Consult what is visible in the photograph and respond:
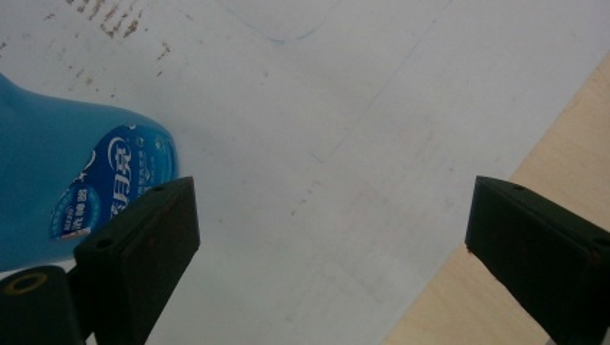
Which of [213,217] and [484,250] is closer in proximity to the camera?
[484,250]

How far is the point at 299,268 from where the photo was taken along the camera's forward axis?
0.258 meters

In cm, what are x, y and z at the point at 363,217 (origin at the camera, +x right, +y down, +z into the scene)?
(4.8, 3.7, 25.6)

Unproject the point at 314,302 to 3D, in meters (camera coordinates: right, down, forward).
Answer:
(0.008, 0.108, 0.258)

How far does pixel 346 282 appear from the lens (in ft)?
0.843

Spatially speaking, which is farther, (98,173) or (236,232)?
(236,232)

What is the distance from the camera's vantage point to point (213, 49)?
10.22 inches

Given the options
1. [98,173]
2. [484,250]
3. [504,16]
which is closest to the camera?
[484,250]

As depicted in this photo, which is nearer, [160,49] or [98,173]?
[98,173]

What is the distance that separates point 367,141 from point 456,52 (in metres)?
0.102

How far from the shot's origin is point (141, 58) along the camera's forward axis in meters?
0.260

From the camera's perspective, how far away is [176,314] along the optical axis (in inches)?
10.31

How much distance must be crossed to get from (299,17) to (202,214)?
18.3 centimetres

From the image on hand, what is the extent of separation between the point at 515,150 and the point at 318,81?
0.168 m

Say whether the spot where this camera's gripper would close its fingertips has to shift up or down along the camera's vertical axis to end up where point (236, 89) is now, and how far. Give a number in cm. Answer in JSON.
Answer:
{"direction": "up", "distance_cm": 7.5}

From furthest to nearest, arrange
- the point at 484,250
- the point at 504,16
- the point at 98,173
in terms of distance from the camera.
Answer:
the point at 504,16 > the point at 98,173 > the point at 484,250

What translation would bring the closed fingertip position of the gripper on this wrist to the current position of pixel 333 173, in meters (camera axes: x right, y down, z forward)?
(0.014, -0.006, 0.144)

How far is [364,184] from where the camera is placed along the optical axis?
25.6 centimetres

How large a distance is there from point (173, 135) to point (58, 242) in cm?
12.4

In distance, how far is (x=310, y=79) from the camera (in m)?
0.258

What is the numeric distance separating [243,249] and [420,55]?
0.705 ft

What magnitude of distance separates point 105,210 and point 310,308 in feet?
0.556

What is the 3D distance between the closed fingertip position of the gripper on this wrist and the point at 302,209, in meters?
0.148

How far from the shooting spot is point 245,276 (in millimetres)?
259

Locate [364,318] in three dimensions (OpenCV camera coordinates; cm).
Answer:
(4.9, 12.0, 25.7)

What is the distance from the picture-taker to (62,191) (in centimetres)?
14.8

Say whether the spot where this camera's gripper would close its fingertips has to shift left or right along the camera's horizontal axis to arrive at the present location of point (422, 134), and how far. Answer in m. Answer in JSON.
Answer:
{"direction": "right", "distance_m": 0.086}
